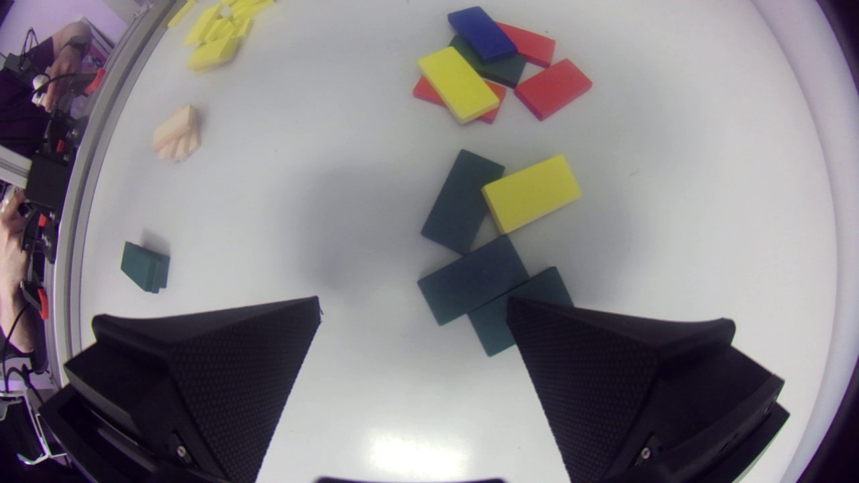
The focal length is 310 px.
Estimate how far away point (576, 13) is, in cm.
14.8
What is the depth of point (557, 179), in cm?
12.3
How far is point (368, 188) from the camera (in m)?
0.14
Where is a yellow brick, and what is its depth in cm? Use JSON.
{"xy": [531, 192], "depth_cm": 12.2}
